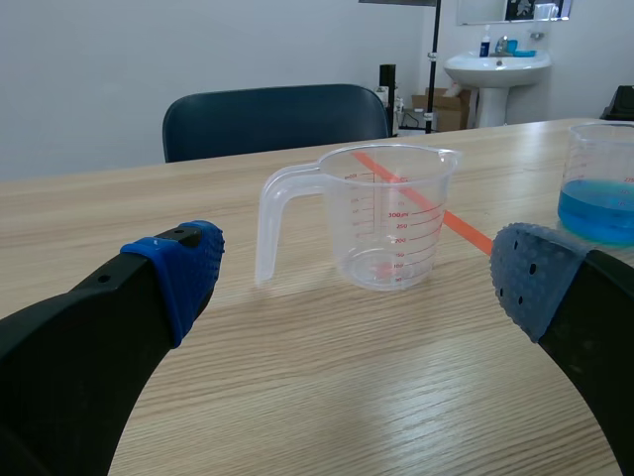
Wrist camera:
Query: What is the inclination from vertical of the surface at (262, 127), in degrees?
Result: 35
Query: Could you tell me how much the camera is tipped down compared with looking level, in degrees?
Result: 28
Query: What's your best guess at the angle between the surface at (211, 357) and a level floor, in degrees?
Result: 0
